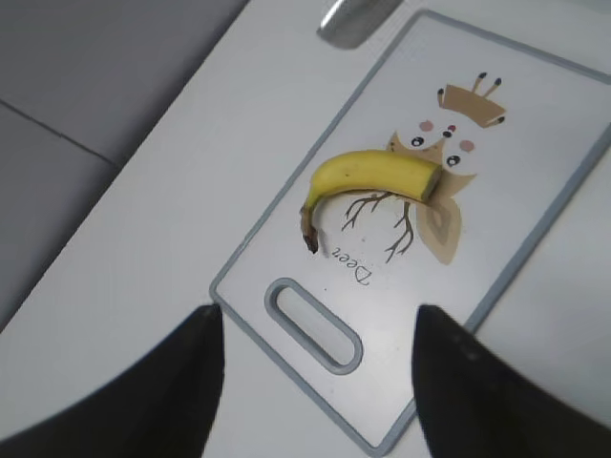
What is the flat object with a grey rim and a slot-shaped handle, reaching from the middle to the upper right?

A cutting board

Does point (194,392) or the board seen at (534,162) sit farther from the camera?

the board seen at (534,162)

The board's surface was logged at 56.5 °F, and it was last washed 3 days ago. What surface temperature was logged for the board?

The board's surface was logged at 56.5 °F.

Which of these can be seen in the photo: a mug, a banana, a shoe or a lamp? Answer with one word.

Banana

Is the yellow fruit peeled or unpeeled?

It still has its peel on, though one end looks cut off.

